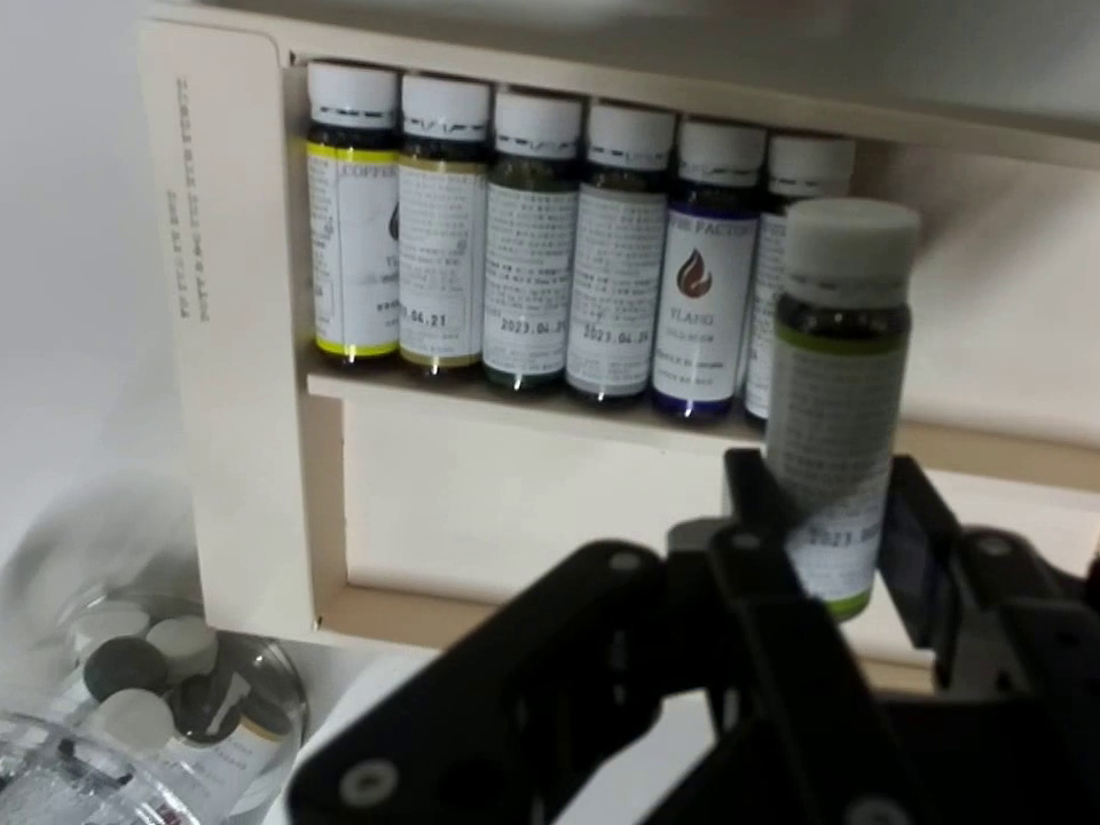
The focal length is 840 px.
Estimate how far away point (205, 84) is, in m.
0.21
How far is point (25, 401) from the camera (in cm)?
27.6
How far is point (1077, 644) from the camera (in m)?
0.10
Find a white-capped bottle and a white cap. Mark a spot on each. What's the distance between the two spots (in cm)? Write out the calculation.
White-capped bottle: pixel (843, 316), depth ≈ 15.0 cm
White cap: pixel (848, 233), depth ≈ 14.7 cm
Difference across the image ≈ 1.4 cm
Depth difference = 15.0 − 14.7 = 0.3 cm
Distance = √(difference across the image² + depth difference²) = √(1.4² + 0.3²) = 1.4 cm
